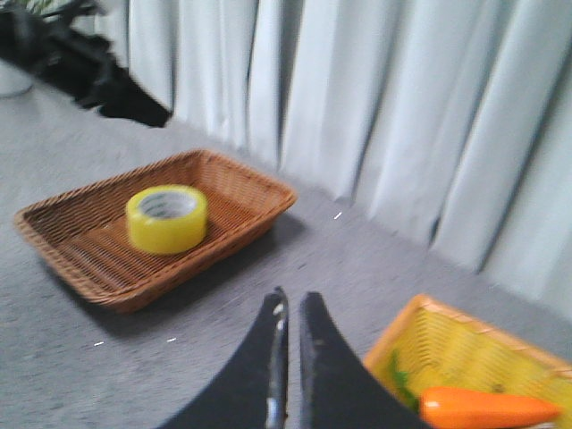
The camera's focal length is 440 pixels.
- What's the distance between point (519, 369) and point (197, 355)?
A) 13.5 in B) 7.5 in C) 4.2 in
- A) 13.5 in
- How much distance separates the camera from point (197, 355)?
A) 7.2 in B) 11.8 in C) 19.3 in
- C) 19.3 in
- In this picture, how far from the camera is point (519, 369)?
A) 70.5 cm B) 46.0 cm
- B) 46.0 cm
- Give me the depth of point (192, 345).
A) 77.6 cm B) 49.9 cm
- B) 49.9 cm
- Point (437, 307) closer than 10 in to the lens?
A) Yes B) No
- B) No
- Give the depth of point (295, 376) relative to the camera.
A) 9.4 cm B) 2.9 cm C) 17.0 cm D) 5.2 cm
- A) 9.4 cm
